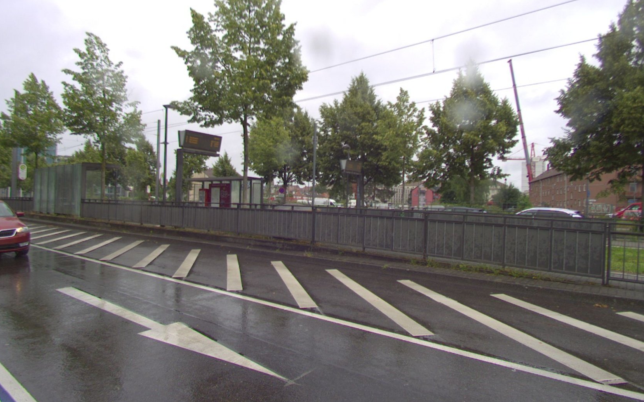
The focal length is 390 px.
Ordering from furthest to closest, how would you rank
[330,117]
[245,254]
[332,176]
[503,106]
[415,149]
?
[332,176] > [330,117] > [503,106] > [415,149] > [245,254]

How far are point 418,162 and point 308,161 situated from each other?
11227mm

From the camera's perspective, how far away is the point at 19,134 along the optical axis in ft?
71.3

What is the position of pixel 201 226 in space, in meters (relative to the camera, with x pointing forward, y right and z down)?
(12.37, -3.91, 0.80)

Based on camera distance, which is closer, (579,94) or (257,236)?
(257,236)

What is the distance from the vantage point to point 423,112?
20.5 metres

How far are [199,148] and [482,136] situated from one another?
74.8ft

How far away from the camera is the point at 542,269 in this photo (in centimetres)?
674

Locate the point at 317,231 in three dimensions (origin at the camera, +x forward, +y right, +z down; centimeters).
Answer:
(958, -12, 74)

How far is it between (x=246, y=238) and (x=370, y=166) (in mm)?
26315

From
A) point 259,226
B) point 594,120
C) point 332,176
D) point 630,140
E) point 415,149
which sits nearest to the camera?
point 259,226

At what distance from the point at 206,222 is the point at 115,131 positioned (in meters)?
8.84

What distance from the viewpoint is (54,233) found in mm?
15580

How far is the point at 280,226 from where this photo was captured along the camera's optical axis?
1026 cm

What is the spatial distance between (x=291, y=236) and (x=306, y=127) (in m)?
31.9

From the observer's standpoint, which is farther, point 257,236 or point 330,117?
point 330,117

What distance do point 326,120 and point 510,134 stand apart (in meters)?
14.7

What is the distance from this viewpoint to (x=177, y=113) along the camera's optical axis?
1225 centimetres

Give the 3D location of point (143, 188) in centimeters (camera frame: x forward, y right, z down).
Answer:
(6026, -2855, -192)

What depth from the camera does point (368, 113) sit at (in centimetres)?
3290

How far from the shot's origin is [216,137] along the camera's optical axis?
1456 centimetres

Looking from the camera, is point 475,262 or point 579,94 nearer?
point 475,262

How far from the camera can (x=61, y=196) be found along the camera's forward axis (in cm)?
1972
